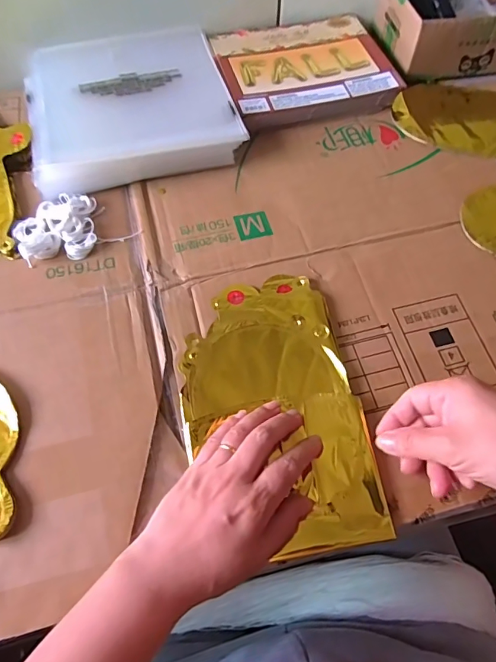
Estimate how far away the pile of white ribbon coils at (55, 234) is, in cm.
43.8
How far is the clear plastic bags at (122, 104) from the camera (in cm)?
51.4
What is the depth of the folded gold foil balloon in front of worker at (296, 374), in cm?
36.8
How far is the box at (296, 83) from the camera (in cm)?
56.1
